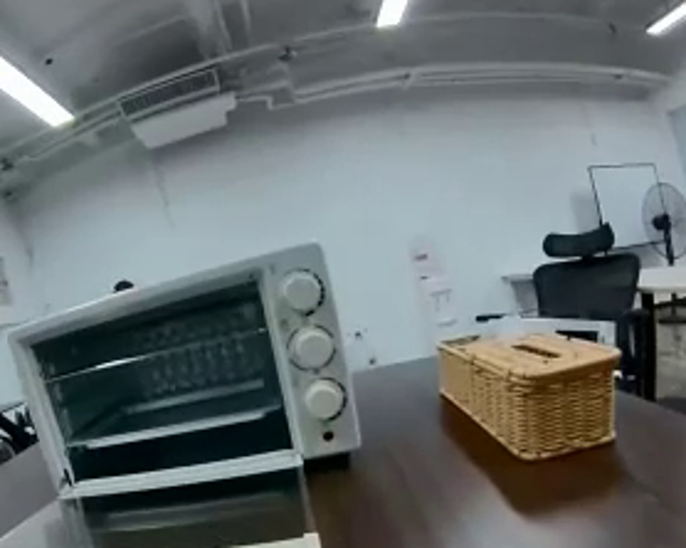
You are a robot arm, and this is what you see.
(1) Let me know whether the point at <16, 201> is farther from the camera than 100 cm. Answer yes or no.
Solution: yes
(2) Distance between the point at <18, 265> and the point at <16, 137> please
Solution: About 141 cm apart.
(3) Estimate the distance from the camera to the point at <18, 265>.
Solution: Around 313 cm.
(4) Would the point at <225, 527> be farther from the viewpoint than the point at <430, 238>? Answer yes or no.
Solution: no
(5) Which of the two, the point at <16, 137> or the point at <114, 161>, is further from the camera?
Solution: The point at <114, 161>, it's more distant.
(6) Tell me the distance between the camera and the point at <309, 151>.
Solution: Roughly 401 cm.
